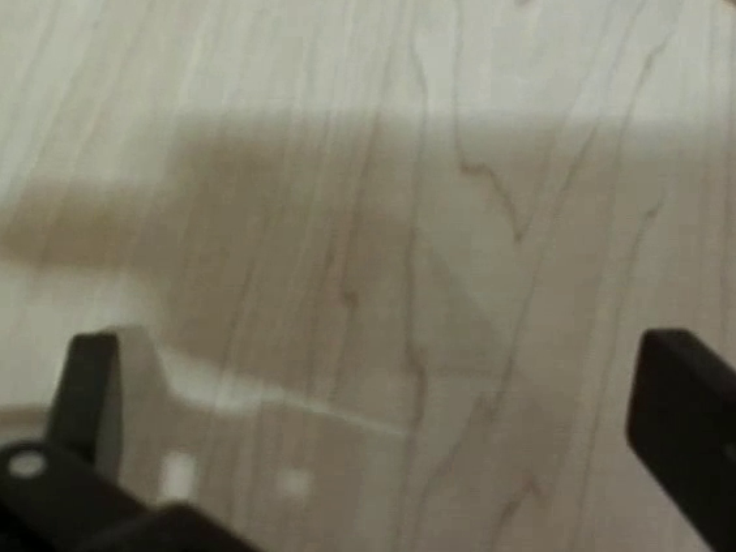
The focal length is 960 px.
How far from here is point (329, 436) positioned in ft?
0.56

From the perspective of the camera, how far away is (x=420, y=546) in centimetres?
16.8

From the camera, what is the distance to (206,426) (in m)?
0.17

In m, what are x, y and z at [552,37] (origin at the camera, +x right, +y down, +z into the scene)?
(0.040, -0.053, 0.223)

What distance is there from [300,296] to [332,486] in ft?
0.12

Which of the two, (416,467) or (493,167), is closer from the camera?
(416,467)

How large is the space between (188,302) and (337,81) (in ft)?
0.20

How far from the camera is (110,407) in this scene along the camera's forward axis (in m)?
0.13

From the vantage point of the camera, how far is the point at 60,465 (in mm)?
109

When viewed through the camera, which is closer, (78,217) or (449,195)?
(78,217)

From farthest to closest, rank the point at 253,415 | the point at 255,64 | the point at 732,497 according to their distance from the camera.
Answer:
the point at 255,64 → the point at 253,415 → the point at 732,497

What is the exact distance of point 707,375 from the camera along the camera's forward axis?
5.93 inches

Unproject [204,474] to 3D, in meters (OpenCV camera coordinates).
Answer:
(-0.028, 0.034, 0.162)

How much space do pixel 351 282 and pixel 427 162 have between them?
33 millimetres

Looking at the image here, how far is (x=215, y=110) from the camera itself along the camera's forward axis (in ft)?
0.63

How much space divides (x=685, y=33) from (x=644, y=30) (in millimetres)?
10

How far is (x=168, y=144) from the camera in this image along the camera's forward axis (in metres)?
0.19

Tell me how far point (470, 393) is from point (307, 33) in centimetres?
8.4

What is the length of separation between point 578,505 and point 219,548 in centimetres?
10.3

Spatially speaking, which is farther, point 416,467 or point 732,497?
point 416,467

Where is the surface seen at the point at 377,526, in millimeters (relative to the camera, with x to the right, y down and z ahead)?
(1, 43, 167)

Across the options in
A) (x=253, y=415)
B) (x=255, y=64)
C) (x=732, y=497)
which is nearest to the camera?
(x=732, y=497)

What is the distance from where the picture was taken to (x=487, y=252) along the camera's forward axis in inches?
7.70
